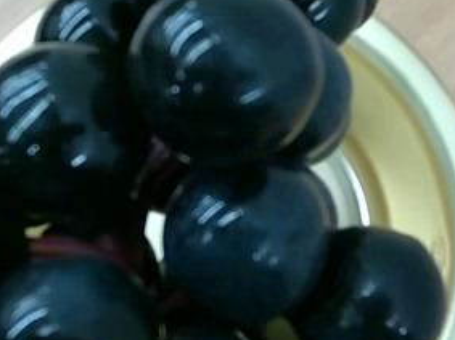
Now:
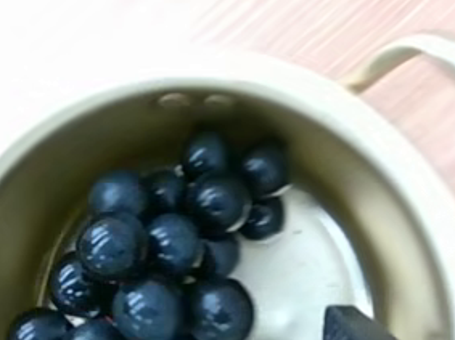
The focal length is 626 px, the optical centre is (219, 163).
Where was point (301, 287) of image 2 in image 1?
hidden
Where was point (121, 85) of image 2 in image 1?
out of view
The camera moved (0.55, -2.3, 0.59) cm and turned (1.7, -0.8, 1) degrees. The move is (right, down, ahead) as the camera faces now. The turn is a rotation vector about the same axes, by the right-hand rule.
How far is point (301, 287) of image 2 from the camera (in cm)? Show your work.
Same point in image 1: hidden, so can't triangulate
Estimated depth: about 22.4 cm
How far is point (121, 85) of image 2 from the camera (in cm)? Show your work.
Same point in image 1: out of view, so can't triangulate
Estimated depth: about 17.3 cm
